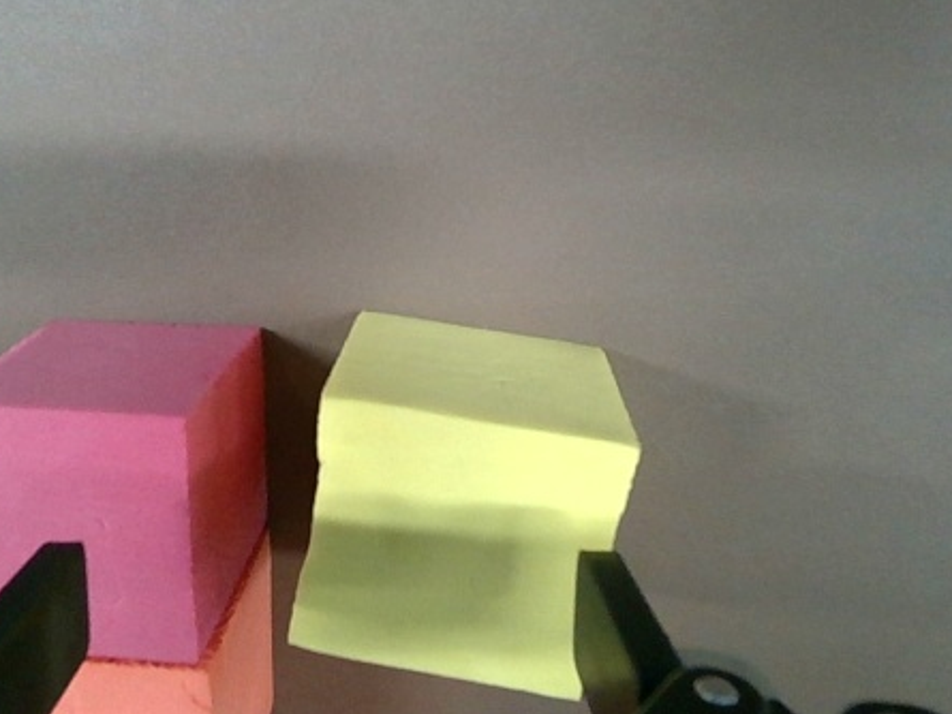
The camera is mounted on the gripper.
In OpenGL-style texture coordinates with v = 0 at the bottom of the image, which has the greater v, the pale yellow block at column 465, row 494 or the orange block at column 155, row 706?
The pale yellow block

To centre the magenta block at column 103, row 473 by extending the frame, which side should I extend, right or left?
Left

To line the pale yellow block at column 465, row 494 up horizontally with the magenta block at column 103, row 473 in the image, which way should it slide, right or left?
Left

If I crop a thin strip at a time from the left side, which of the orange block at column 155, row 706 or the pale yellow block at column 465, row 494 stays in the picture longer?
The pale yellow block

